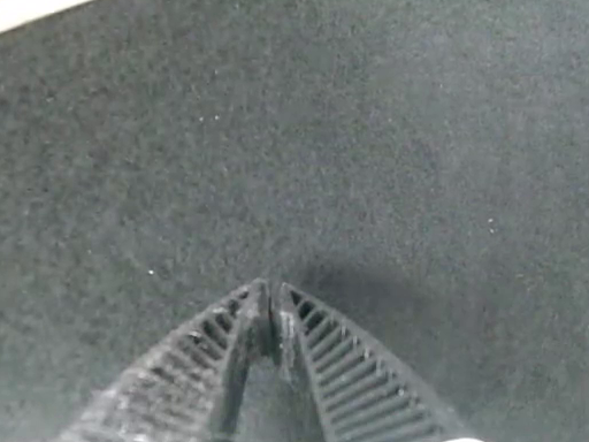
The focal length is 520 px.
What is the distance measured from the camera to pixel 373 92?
0.488 ft

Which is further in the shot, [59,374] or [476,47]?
[476,47]

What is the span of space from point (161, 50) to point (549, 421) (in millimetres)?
144

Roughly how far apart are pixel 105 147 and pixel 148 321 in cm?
4.7

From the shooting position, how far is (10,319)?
0.425ft

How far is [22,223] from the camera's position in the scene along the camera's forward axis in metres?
0.13

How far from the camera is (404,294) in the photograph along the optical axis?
14.0 centimetres

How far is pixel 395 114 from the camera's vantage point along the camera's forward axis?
0.15 meters

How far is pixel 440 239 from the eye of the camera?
0.470 ft

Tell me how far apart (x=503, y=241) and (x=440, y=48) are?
0.06m

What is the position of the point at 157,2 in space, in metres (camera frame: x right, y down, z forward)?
(-0.038, -0.060, 0.147)

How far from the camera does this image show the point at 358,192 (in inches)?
5.64

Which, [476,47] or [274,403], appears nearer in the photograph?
[274,403]

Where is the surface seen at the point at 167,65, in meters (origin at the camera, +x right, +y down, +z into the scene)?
(-0.035, -0.043, 0.144)

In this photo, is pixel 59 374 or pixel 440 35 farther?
pixel 440 35

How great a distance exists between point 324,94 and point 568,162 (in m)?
0.07

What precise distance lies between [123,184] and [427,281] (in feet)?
0.28

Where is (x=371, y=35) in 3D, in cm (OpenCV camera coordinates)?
(2.2, -5.4, 15.2)

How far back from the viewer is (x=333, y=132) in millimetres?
146

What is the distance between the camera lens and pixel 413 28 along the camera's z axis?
0.15 m

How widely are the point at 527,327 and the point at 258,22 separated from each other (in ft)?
0.37
